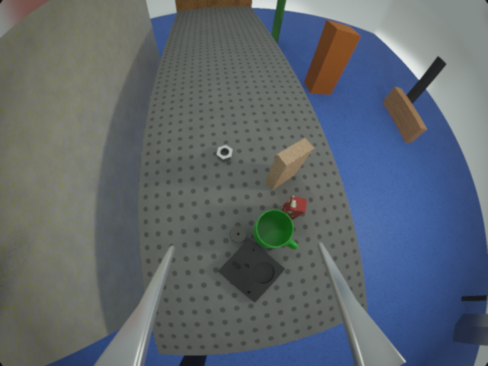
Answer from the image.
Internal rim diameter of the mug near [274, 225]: 7.7 cm
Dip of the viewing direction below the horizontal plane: 69 deg
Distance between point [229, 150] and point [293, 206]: 22.8 cm
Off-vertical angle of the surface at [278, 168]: 0 deg
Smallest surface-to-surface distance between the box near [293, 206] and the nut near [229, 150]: 18.3 cm
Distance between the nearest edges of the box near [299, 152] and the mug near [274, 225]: 6.7 cm
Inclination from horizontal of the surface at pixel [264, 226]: 0 deg
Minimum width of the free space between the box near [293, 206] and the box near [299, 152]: 4.8 cm
